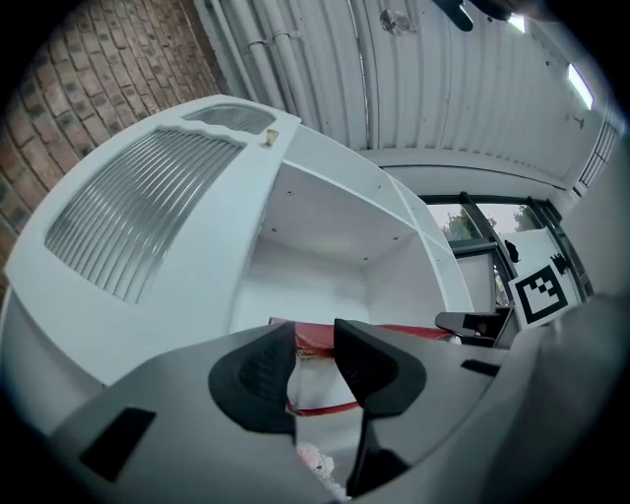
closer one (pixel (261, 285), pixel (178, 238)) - Pixel (178, 238).
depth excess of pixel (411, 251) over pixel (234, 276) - 28.5 cm.
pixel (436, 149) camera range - 126.5 cm.
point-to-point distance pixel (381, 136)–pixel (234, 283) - 184.3 cm.
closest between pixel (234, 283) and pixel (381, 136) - Pixel (234, 283).
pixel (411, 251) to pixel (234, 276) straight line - 43.8 cm.
